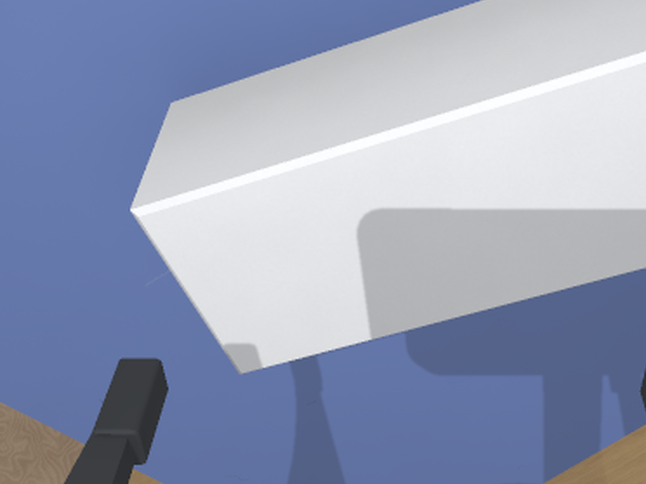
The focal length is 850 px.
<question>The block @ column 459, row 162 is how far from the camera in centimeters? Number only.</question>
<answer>17.9</answer>
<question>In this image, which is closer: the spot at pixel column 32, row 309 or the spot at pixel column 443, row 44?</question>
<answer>spot at pixel column 443, row 44</answer>
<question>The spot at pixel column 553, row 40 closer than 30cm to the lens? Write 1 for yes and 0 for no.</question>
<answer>1</answer>
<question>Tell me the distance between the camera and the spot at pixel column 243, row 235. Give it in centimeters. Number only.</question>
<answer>19.4</answer>
